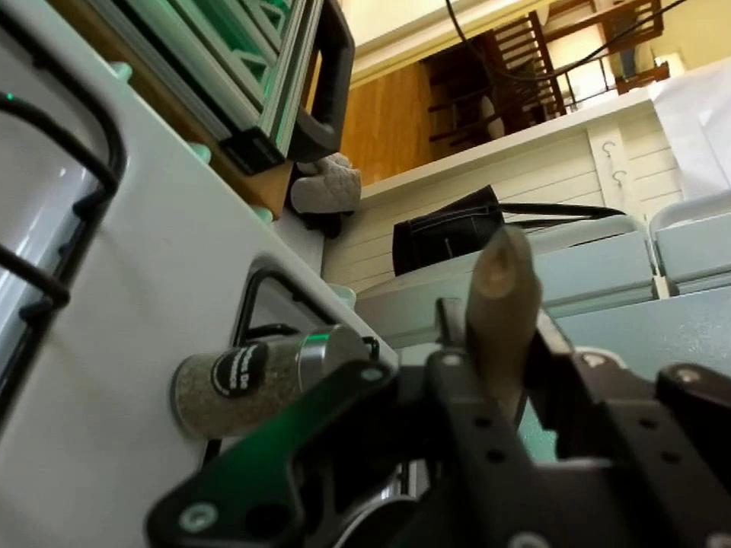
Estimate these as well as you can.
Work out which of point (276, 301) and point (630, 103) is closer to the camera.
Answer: Point (276, 301) is nearer the lens.
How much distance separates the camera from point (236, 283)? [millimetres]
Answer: 338 mm from the camera.
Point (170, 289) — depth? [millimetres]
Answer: Estimated at 290 mm.
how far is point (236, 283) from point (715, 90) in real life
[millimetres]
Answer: 1544 mm
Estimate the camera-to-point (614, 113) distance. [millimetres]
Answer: Roughly 1598 mm.
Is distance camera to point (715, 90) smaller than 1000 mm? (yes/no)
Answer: No
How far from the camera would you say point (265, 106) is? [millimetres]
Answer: 430 mm.
